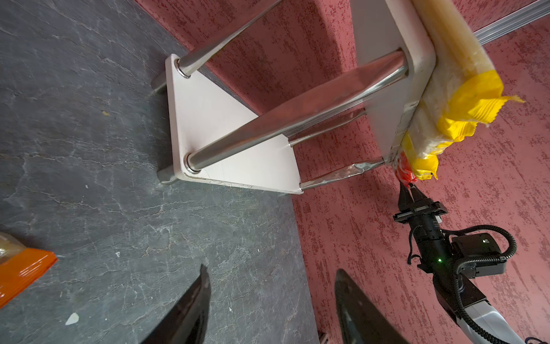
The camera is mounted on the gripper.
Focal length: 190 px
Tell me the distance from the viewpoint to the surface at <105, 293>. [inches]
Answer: Estimated at 8.1 in.
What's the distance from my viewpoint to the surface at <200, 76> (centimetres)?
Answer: Roughly 36.0 cm.
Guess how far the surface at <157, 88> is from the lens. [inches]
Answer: 13.4 in.
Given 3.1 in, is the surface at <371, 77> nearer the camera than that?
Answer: no
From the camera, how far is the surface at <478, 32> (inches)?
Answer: Roughly 23.9 in.
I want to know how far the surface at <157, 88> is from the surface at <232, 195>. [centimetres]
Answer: Straight line: 24.0 cm.
